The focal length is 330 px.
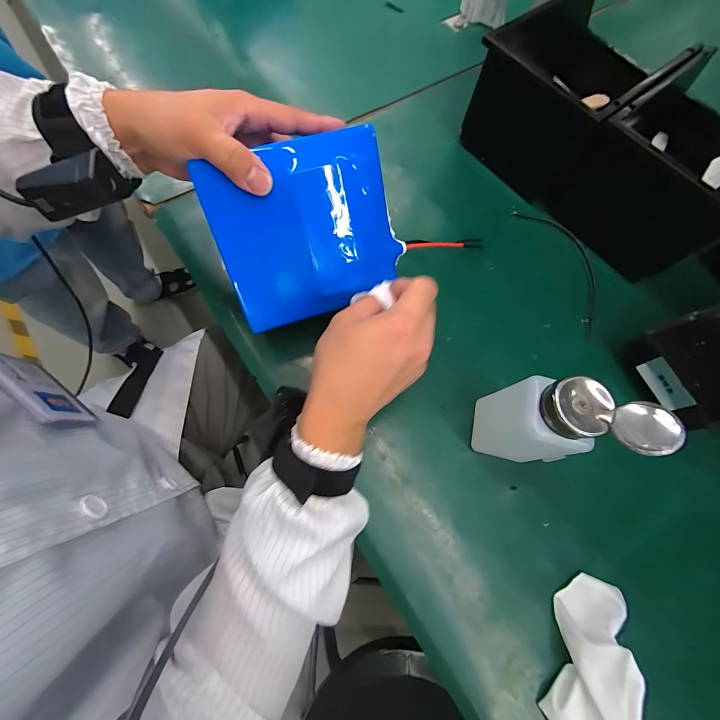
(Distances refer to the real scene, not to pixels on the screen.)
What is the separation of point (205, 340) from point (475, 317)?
399 mm

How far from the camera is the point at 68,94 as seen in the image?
0.222 metres

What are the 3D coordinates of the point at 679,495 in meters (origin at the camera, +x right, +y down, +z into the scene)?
(0.308, 0.131, 0.322)

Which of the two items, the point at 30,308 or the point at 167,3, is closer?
the point at 167,3

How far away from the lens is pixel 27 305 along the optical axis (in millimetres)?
685

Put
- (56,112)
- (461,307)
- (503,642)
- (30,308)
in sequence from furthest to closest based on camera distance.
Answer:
(30,308), (461,307), (503,642), (56,112)

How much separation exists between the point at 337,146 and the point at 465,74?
0.395 meters

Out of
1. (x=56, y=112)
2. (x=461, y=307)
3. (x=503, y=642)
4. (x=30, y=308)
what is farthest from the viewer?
(x=30, y=308)

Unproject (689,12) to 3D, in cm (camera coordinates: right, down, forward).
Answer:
(54.4, -57.4, 54.2)

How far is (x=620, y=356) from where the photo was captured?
13.65 inches

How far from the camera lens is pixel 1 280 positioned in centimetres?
54.5

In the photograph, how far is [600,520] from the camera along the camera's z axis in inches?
12.19

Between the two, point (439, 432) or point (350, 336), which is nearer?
point (350, 336)

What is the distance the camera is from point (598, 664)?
0.249 m

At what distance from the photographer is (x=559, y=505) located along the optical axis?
1.024 feet

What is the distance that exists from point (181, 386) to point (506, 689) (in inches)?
19.20

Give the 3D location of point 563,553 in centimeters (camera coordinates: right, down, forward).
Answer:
(18.1, 17.2, 29.7)

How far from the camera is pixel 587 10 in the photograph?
1.389ft

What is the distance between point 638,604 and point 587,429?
0.199 meters

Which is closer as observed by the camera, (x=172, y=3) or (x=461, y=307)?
(x=461, y=307)

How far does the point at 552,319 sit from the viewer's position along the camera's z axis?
37.6 centimetres

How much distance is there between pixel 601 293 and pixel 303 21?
60.9cm

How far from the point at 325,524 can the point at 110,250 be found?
3.193 ft
